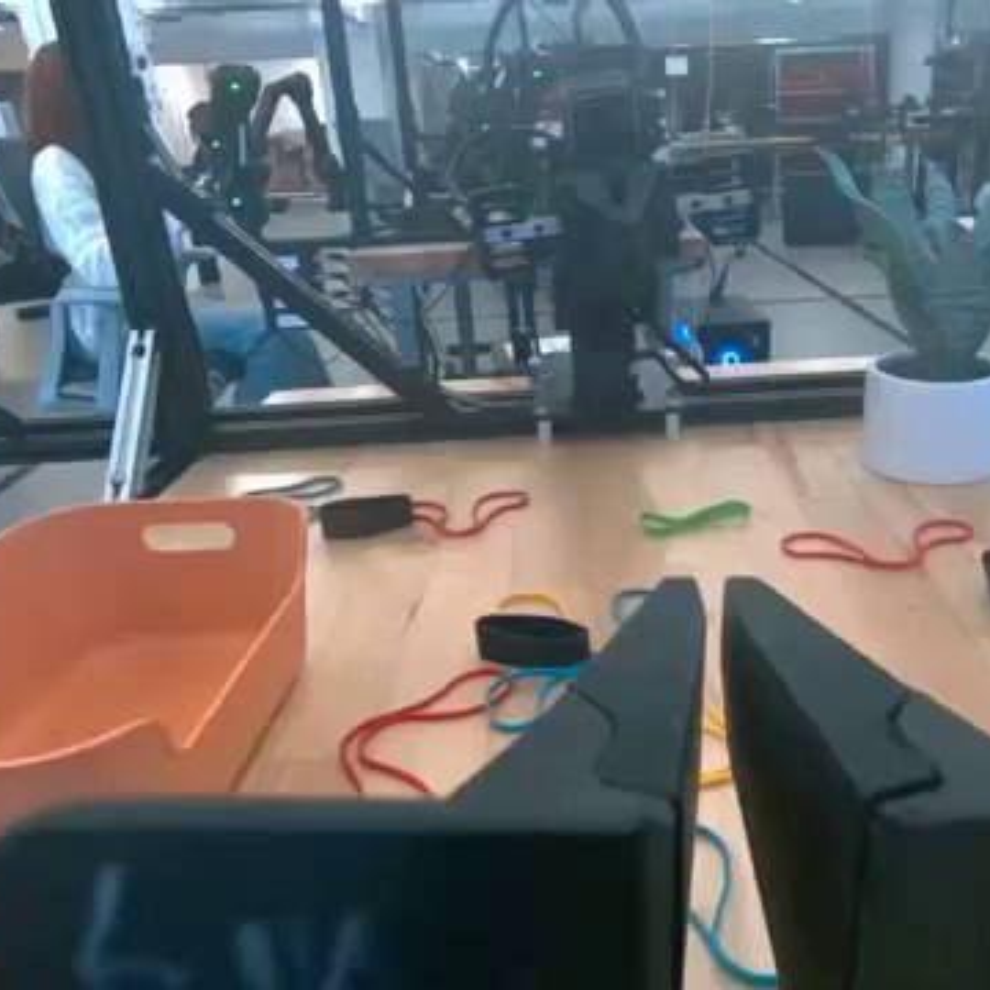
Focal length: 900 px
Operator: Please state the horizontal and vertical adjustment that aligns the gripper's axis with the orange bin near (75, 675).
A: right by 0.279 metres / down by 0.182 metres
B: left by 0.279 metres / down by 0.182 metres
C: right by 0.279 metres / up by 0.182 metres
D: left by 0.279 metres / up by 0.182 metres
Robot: B
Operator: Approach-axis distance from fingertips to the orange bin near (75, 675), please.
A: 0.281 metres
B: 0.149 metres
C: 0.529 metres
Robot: A
